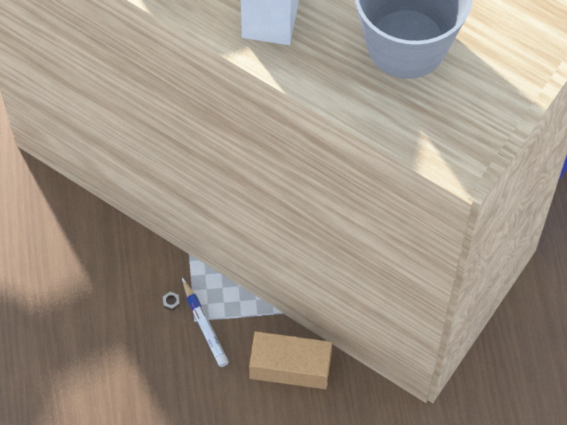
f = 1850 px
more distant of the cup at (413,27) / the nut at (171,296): the nut
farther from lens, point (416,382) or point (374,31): point (416,382)
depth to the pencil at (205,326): 1.86 meters
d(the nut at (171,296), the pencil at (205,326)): 0.05 meters
